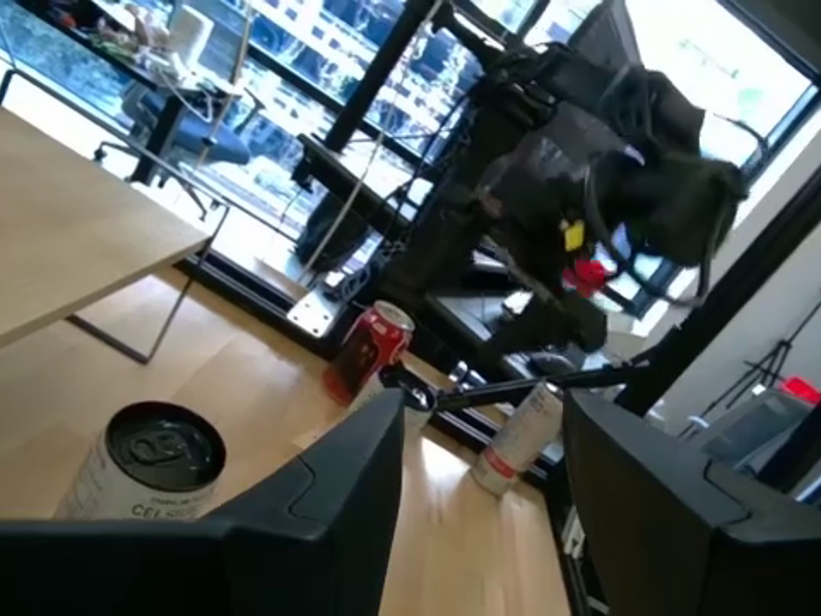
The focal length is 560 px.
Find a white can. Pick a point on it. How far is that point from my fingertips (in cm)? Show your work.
Where the fingertips would meet: at (482, 411), depth ≈ 11.0 cm
White can: at (534, 425), depth ≈ 66.6 cm
Forward = object depth - fingertip depth = 66.6 - 11.0 = 55.6 cm
Right of the fingertips ≈ 11.4 cm
Down from the fingertips ≈ 11.4 cm
Distance = sqrt(forward^2 + right^2 + down^2) = sqrt(55.6^2 + 11.4^2 + 11.4^2) = 57.9 cm
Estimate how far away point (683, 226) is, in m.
0.38
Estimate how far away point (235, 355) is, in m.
0.62
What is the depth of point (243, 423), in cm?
53.6
